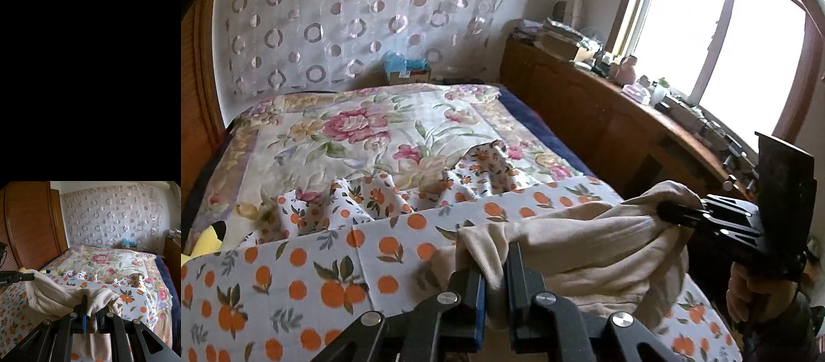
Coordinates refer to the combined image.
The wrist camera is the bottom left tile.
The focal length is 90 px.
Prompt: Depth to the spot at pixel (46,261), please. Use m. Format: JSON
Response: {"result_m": 1.08}

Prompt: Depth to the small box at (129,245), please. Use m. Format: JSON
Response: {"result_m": 1.56}

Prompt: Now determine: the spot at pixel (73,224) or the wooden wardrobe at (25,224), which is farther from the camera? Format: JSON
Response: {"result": "spot at pixel (73,224)"}

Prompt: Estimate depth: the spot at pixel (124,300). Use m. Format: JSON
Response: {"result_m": 0.24}

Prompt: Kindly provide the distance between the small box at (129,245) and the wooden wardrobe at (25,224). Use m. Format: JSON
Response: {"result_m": 1.74}

